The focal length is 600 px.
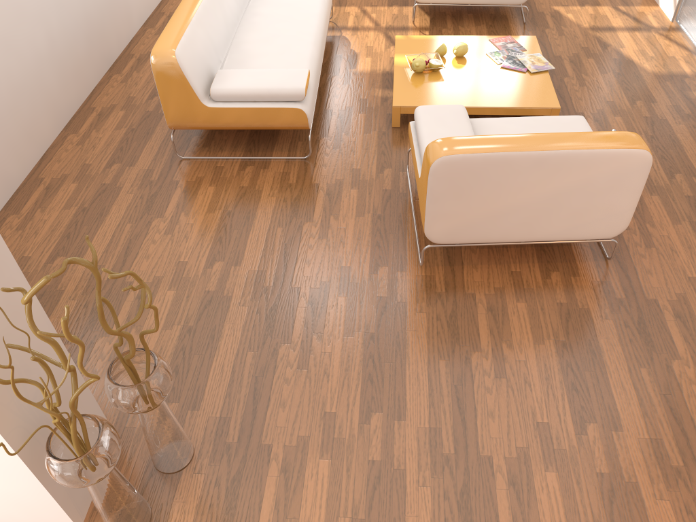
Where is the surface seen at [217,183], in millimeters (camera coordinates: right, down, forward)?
(-739, -439, 3403)

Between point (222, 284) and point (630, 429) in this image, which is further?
point (222, 284)

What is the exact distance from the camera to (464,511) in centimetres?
203

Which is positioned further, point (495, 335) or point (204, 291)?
point (204, 291)

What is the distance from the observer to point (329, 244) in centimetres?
301

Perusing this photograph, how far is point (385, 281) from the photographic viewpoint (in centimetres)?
281

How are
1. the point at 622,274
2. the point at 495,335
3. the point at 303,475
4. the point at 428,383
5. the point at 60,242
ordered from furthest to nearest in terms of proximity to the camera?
the point at 60,242 → the point at 622,274 → the point at 495,335 → the point at 428,383 → the point at 303,475

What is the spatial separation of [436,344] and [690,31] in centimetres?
357

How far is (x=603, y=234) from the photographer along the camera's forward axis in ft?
8.84

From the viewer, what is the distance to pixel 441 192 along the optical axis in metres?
2.52

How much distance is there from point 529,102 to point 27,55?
2.96 m

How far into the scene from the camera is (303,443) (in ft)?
7.30

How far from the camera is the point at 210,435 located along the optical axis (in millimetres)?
2263

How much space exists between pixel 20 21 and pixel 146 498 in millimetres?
2789

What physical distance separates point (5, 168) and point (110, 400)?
2111 millimetres

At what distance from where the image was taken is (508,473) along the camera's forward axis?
2.12m

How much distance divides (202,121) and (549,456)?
2467mm

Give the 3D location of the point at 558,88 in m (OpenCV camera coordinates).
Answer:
(1.41, -1.16, 4.05)

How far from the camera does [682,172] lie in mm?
3340

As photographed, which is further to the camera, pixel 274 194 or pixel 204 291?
pixel 274 194

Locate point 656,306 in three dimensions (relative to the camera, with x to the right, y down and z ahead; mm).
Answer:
(1359, 199, 2651)

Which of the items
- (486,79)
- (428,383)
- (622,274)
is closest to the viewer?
(428,383)

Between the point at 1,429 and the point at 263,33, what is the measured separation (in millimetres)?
3073
